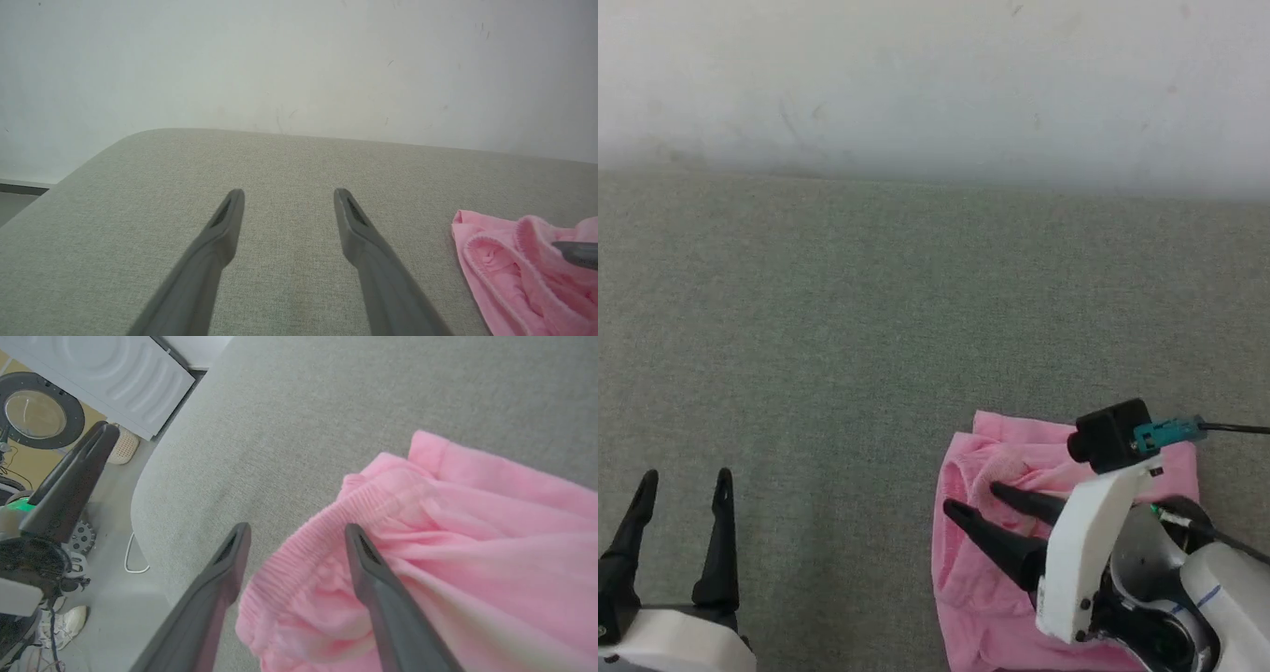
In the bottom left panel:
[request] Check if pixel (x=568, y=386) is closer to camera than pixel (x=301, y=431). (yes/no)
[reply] yes
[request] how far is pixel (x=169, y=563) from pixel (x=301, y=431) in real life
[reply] 19 cm
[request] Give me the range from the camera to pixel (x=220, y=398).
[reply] 31 cm
